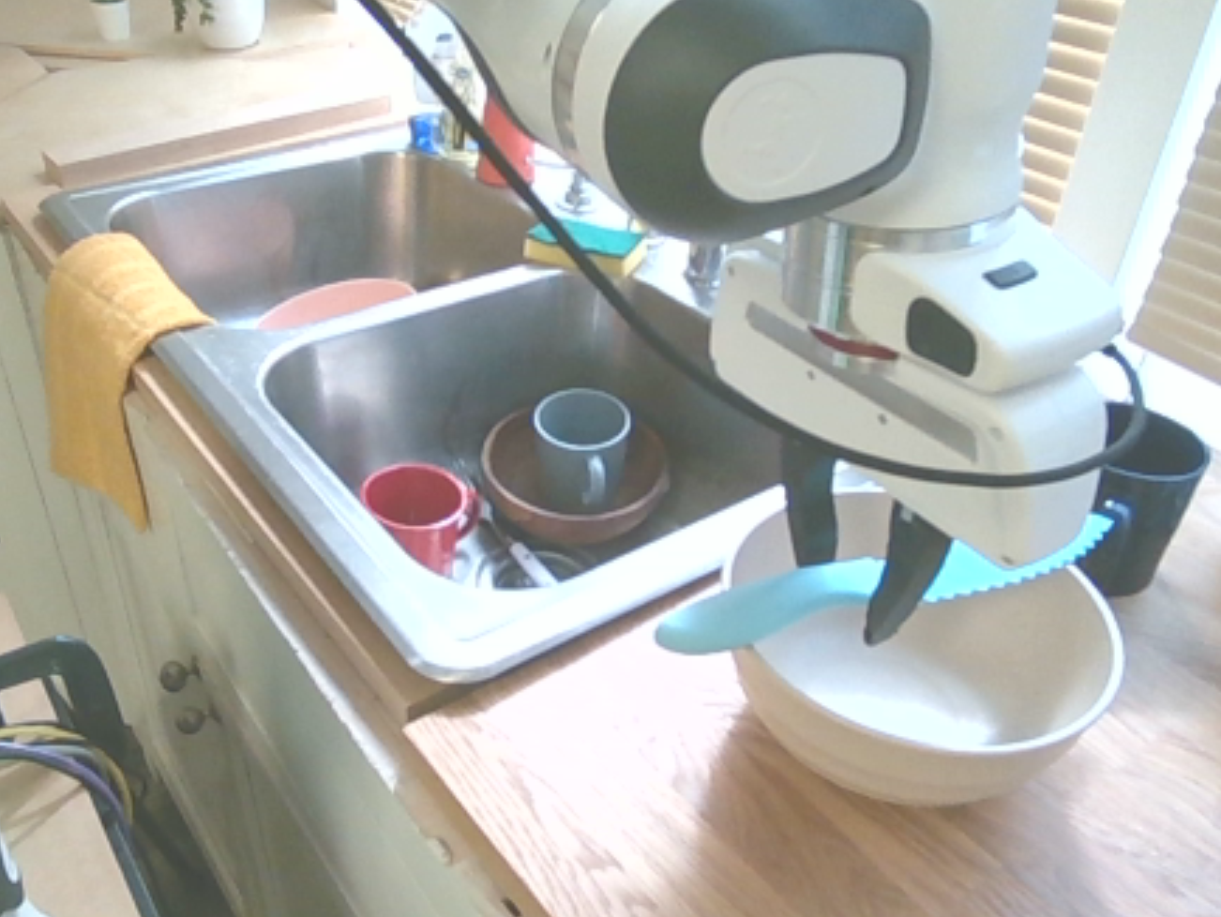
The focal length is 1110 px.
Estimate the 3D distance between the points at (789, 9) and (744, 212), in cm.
6.1
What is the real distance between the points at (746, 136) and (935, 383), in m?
0.129
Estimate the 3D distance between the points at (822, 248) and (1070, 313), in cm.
8.8
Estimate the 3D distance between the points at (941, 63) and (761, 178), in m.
0.075
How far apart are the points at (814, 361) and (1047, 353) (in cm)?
11.9
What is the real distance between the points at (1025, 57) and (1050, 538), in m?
0.171
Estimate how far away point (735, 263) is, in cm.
52.0
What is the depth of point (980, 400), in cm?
39.4
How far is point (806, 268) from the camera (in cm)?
43.1
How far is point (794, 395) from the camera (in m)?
0.510
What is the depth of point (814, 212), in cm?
37.1
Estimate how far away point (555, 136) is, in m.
0.401
